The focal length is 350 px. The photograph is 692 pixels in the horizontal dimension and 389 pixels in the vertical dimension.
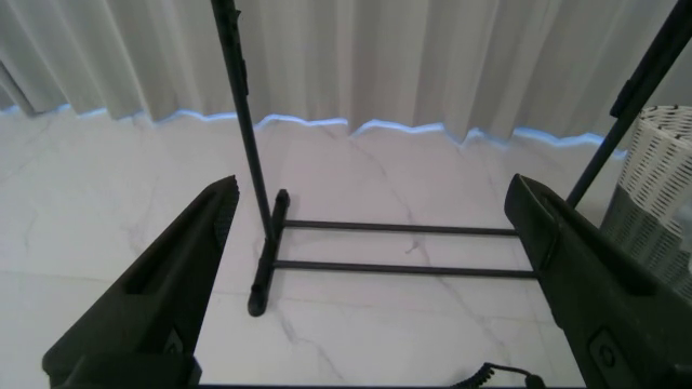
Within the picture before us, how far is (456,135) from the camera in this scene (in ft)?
4.43

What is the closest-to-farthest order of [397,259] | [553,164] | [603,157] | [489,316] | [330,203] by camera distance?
1. [603,157]
2. [489,316]
3. [397,259]
4. [330,203]
5. [553,164]

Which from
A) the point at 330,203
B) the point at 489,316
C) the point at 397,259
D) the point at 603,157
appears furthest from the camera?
the point at 330,203

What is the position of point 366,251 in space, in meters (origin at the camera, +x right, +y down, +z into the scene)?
(0.058, 0.153, 0.946)

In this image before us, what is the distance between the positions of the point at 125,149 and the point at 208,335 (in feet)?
2.82

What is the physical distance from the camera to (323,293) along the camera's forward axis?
84.6cm

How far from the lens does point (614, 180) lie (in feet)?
3.83

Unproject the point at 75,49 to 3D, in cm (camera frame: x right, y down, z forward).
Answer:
(-98.5, -53.2, 126.7)

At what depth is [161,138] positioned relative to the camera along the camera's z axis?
1.33 metres

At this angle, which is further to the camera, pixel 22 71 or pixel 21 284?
pixel 22 71

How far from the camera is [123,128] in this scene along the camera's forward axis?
4.505 feet

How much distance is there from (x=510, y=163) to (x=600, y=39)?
1.539 ft

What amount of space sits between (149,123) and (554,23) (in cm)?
149.9

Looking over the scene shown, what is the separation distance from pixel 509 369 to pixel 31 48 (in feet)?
6.02

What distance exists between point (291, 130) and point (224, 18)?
2.952 ft

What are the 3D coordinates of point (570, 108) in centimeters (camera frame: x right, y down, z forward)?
(82.5, -31.4, 127.0)

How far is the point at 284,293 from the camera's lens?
0.84 metres

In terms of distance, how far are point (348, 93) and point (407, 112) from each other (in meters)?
0.25

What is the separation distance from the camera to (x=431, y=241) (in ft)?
3.20

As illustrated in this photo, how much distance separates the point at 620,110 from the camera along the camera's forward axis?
0.65m

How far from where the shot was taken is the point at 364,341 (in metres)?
0.76

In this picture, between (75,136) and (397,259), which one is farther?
(75,136)

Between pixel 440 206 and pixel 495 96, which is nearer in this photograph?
pixel 440 206
